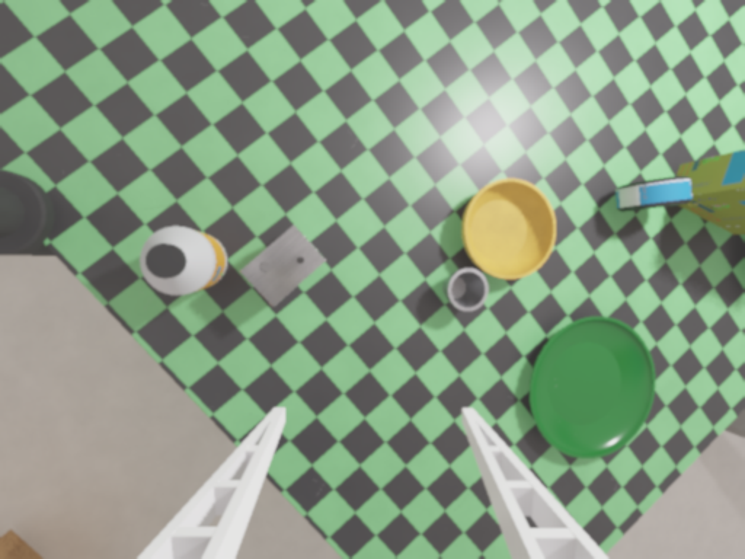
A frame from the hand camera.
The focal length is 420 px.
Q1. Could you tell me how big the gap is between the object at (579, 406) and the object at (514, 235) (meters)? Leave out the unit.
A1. 0.095

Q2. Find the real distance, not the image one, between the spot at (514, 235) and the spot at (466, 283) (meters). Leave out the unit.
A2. 0.096

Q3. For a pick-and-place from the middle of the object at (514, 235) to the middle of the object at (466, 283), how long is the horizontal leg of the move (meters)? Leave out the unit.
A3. 0.099

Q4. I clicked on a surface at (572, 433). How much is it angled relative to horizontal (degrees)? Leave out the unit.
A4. 20

